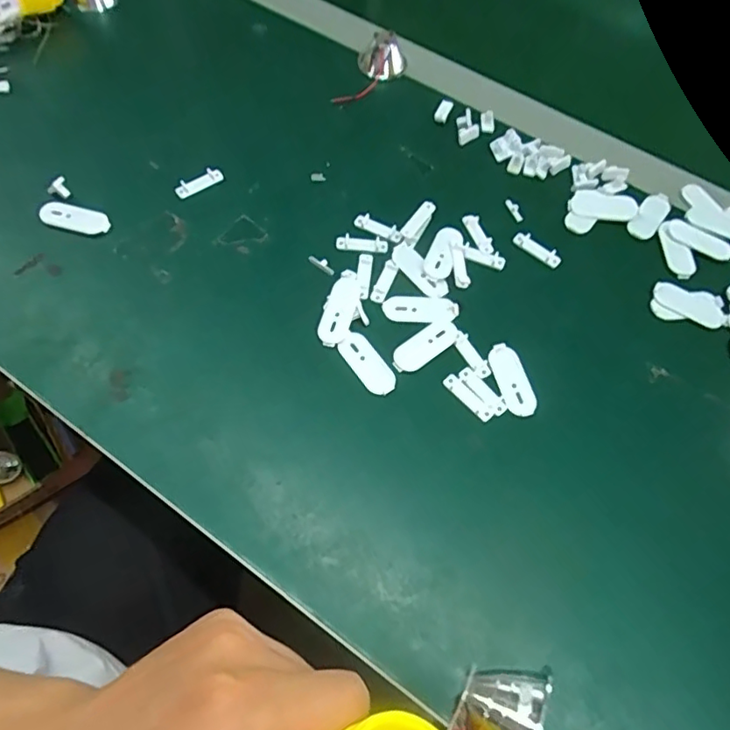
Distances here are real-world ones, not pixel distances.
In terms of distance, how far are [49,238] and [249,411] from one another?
19.8 centimetres

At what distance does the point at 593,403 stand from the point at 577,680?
15.8cm

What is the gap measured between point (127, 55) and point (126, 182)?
149mm

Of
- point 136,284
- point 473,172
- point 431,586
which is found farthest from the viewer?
point 473,172

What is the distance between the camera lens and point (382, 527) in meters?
0.316

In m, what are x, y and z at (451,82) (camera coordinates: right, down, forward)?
(0.080, -0.263, 0.522)

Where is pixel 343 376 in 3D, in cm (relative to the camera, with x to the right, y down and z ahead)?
(-1.4, 0.8, 35.8)

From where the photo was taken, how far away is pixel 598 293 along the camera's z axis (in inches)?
15.67

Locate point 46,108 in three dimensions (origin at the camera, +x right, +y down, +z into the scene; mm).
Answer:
(-263, -212, 462)

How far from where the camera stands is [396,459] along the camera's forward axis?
336 millimetres

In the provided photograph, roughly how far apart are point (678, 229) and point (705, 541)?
232mm

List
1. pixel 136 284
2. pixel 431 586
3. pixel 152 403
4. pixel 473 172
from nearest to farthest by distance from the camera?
pixel 431 586, pixel 152 403, pixel 136 284, pixel 473 172

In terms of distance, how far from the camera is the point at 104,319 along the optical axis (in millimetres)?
369

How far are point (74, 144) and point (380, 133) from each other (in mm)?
244

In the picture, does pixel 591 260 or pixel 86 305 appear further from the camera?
pixel 591 260

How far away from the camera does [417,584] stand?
30.2 cm

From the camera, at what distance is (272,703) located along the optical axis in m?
0.165

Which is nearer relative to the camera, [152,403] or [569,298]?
[152,403]

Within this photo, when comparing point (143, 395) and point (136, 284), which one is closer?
point (143, 395)

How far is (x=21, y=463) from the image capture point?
0.806 meters

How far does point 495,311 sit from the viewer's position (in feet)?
1.260

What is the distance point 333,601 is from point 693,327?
30.1 centimetres

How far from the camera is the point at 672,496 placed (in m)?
0.331
